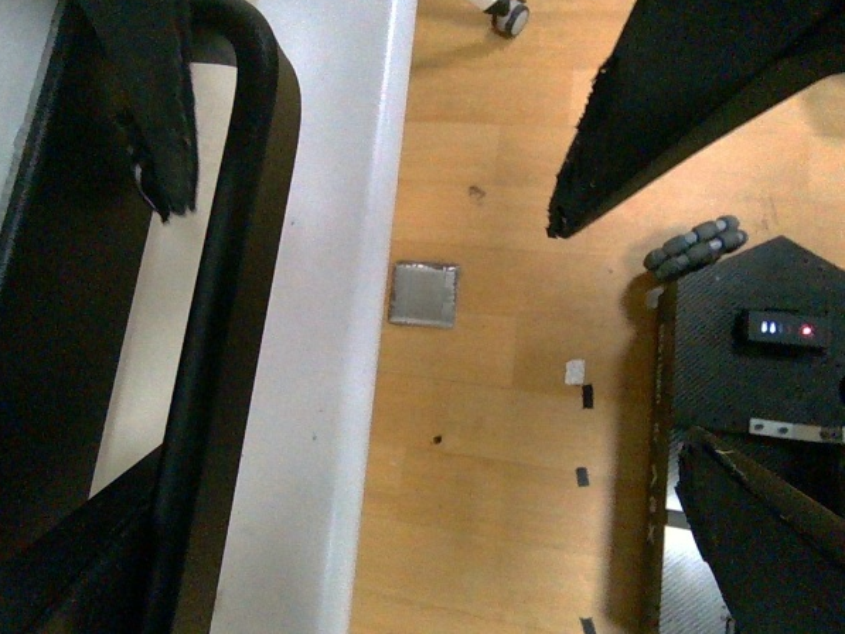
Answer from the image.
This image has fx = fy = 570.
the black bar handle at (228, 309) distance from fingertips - 43 mm
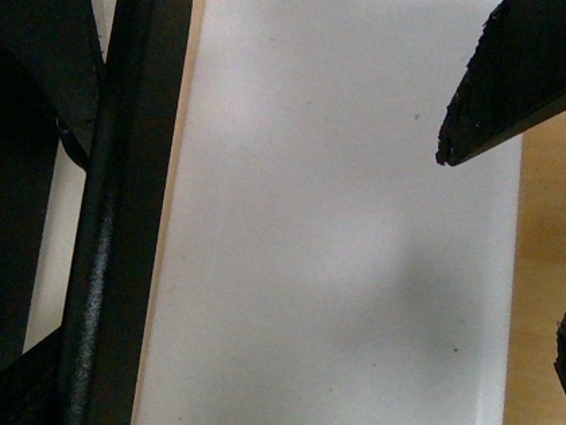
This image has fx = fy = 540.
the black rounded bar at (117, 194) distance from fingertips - 45 mm
